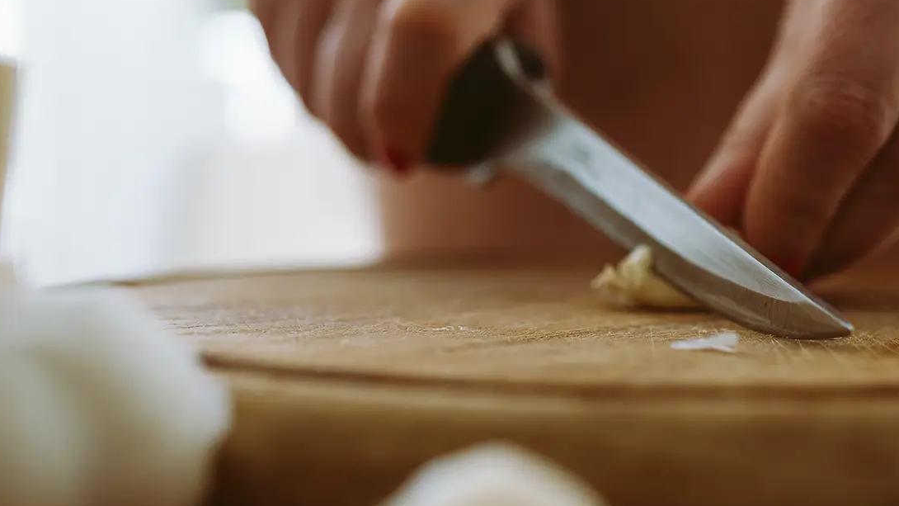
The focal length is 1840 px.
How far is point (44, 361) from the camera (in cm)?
27.8
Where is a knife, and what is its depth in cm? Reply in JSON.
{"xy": [609, 193], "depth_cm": 44.5}
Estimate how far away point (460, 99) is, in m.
0.516
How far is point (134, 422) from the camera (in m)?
0.279
